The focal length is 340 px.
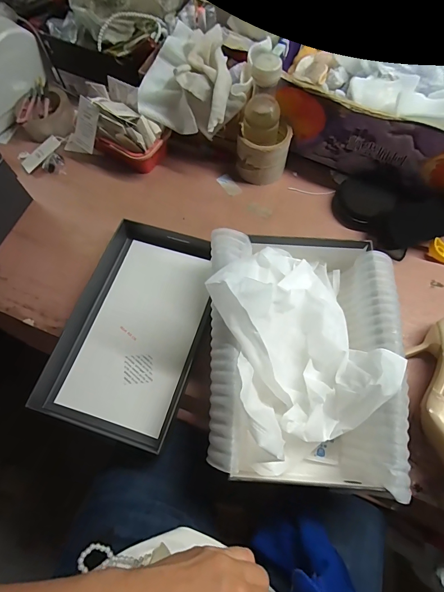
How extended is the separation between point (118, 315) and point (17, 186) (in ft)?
0.952

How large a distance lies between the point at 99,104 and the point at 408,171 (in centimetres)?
50.6

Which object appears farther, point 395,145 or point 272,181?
point 272,181

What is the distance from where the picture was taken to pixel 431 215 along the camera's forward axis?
52.1cm

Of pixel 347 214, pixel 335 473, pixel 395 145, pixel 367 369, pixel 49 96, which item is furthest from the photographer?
pixel 49 96

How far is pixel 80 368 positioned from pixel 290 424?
30.5cm

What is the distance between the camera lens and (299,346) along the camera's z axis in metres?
0.445

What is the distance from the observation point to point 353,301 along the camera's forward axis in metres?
0.457

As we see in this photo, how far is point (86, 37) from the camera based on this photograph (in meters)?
0.646

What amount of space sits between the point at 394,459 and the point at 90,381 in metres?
0.388

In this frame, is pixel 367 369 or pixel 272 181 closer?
pixel 367 369

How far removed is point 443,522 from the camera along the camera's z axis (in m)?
0.510

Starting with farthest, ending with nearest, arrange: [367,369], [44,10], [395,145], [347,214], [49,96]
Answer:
[44,10] > [49,96] > [347,214] > [395,145] > [367,369]

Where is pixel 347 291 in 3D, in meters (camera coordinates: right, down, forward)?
(0.177, -0.006, 0.477)

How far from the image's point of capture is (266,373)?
0.395m

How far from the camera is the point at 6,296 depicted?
53.4cm

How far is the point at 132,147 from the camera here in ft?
1.846

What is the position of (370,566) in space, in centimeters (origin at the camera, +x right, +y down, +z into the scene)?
(17.7, 32.2, 40.3)

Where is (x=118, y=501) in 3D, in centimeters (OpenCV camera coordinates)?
(-12.8, 25.3, 41.7)

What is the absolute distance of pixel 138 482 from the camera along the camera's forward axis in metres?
0.434

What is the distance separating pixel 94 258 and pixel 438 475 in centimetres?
57.7

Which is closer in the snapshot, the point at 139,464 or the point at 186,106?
the point at 139,464

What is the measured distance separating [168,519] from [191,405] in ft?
0.454
